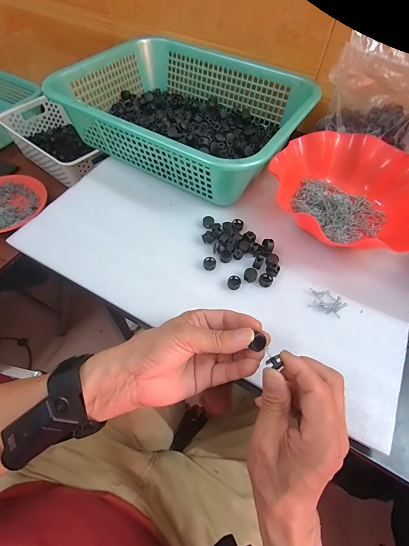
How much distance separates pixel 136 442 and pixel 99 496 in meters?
0.090

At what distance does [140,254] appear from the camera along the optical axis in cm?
39.4

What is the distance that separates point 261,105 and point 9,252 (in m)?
0.617

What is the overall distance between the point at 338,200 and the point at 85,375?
1.330 feet

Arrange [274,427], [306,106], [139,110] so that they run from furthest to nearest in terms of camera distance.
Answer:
[139,110] > [306,106] > [274,427]

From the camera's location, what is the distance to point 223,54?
21.59 inches

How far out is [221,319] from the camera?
0.950 ft

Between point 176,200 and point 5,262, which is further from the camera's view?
point 5,262

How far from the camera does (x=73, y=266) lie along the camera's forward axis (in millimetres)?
374

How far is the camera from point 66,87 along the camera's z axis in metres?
0.483

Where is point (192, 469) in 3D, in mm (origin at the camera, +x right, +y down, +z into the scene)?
(-18, 288, 416)

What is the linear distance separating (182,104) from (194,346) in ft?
1.723

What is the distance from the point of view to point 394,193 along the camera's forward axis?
0.434m

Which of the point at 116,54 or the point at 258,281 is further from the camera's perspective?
the point at 116,54

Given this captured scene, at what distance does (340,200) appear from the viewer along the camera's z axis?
0.425 meters

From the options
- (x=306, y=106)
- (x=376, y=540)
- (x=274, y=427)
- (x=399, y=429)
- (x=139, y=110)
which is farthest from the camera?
(x=376, y=540)

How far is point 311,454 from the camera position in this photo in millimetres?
198

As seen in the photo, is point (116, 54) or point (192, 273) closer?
point (192, 273)

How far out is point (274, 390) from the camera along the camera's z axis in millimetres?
233

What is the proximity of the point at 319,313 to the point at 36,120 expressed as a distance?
927 mm

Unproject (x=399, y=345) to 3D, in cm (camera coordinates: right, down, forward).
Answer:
(22.6, 8.4, 33.0)

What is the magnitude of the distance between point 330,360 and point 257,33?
557 millimetres

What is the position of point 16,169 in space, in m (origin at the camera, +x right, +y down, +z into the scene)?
(-0.523, -0.288, 0.789)
